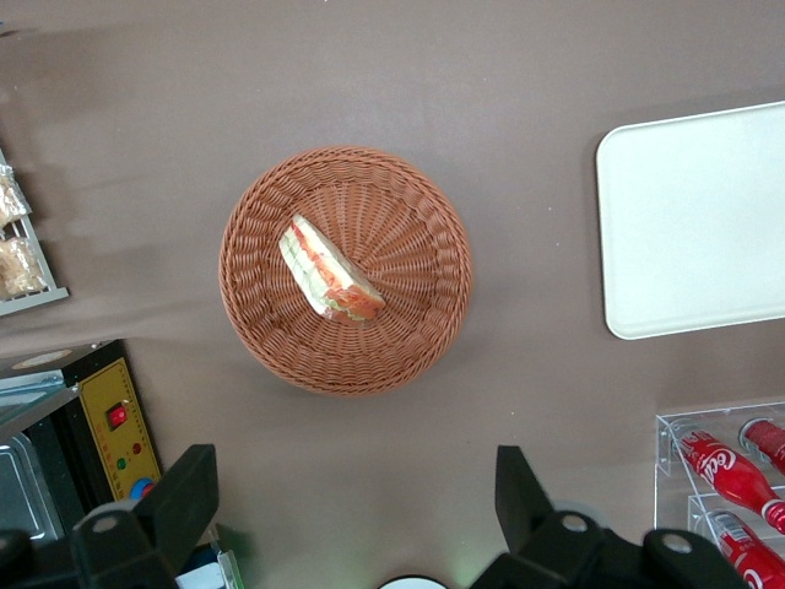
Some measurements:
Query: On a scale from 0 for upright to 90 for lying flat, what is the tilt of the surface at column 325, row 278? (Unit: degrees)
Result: 43°
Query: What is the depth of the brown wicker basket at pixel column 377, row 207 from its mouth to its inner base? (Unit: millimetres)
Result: 44 mm
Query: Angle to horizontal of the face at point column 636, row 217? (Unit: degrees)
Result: 0°
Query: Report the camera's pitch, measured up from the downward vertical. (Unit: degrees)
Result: 12°
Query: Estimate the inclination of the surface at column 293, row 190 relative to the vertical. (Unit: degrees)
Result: 37°
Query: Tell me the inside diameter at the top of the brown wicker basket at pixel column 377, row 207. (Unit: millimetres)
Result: 274 mm
